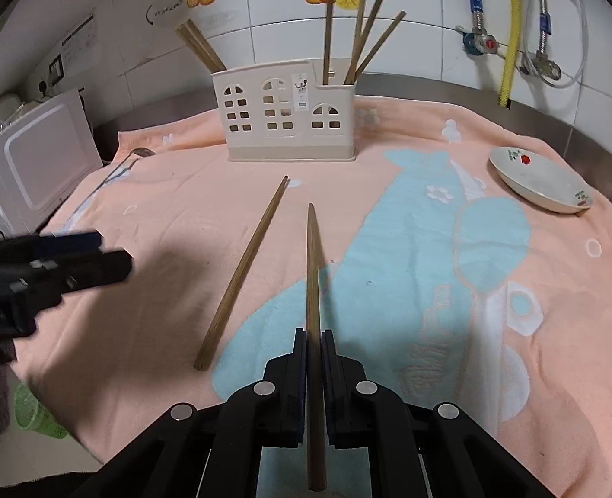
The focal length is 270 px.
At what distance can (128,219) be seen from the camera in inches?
11.63

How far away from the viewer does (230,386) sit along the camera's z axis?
0.450 feet

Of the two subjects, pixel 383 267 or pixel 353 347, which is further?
pixel 383 267

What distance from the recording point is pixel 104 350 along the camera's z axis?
155 mm

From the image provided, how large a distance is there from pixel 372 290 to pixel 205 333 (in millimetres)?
121

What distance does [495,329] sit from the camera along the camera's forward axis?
0.472 feet

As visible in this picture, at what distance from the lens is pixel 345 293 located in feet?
0.602

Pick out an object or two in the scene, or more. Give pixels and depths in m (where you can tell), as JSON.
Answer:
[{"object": "holder", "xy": [292, 113], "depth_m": 0.316}, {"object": "wall", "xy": [173, 8]}]

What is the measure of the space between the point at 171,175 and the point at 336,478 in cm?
43.5

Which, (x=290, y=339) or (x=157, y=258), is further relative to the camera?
(x=157, y=258)

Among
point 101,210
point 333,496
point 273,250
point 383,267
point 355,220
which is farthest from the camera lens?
point 101,210

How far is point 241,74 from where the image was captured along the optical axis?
0.947 ft

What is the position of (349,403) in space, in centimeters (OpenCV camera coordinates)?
(1.3, 4.5, 6.7)

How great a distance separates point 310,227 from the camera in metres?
0.236

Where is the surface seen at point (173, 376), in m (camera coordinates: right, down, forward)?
(-0.087, 0.080, 0.142)

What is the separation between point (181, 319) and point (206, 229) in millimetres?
108

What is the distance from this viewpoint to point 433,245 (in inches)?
8.34

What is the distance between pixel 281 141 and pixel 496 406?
0.371 meters
